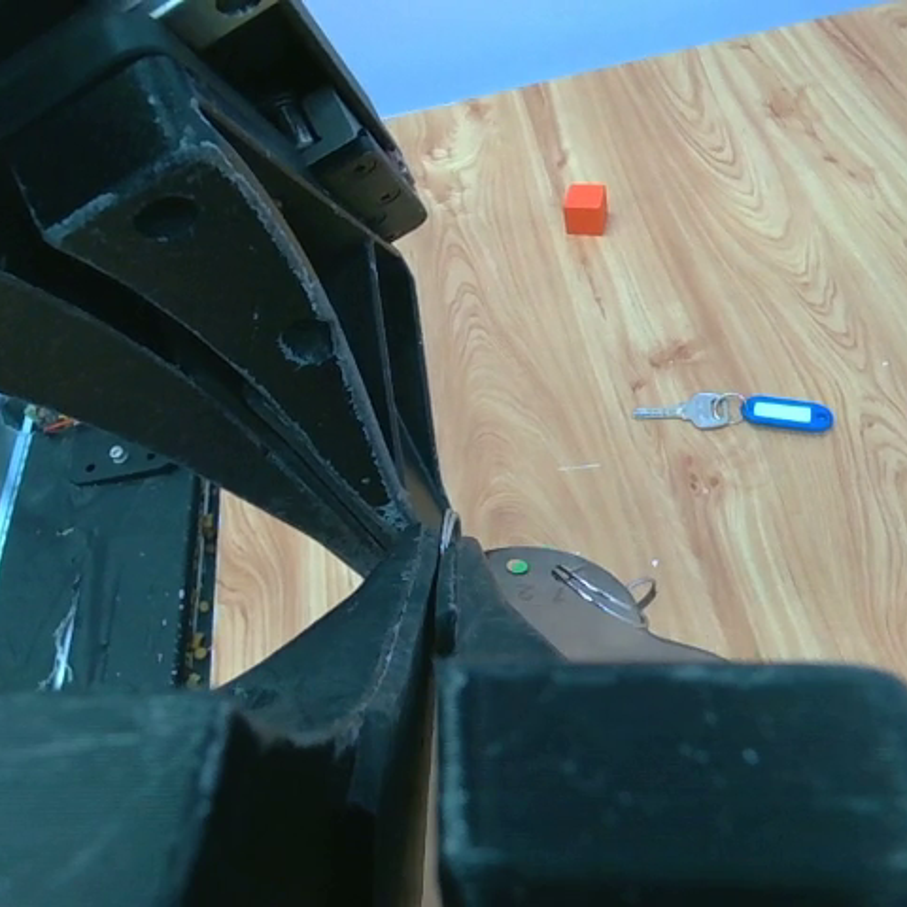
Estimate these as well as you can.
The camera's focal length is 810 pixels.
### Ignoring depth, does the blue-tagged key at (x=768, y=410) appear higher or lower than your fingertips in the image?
higher

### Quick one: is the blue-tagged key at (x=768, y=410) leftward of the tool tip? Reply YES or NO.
NO

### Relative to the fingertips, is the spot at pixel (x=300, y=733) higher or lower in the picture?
lower

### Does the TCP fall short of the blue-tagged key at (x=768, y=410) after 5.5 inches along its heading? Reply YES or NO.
YES

